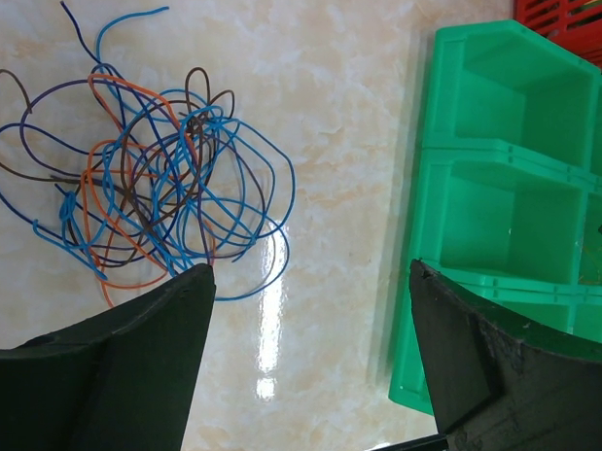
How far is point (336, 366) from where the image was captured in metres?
0.357

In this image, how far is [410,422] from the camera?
400mm

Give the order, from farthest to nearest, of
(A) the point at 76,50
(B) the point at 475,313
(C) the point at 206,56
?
(C) the point at 206,56
(A) the point at 76,50
(B) the point at 475,313

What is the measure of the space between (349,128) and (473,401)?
0.297 metres

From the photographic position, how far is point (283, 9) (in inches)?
12.65

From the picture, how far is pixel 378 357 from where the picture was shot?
0.378 metres

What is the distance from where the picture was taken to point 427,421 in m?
0.411

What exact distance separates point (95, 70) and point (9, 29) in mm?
50

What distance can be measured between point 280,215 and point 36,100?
0.189 m

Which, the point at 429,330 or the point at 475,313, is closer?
the point at 475,313

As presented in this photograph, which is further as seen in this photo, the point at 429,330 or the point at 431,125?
the point at 431,125

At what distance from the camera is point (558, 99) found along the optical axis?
1.366 feet

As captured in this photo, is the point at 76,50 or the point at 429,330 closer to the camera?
the point at 429,330

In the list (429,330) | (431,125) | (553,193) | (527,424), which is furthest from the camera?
(553,193)

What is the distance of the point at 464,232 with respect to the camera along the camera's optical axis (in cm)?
42.1

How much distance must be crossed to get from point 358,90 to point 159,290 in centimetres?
30.1

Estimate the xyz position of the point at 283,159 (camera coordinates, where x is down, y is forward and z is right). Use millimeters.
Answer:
(-56, 326, -15)

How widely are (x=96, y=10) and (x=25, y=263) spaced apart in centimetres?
17.8

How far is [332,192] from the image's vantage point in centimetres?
34.9

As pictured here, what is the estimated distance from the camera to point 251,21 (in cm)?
30.9

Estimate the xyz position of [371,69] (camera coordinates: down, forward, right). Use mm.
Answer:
(-151, 363, 68)

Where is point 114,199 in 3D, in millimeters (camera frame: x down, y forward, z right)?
(-18, 263, -129)

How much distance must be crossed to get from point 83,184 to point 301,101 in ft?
0.606
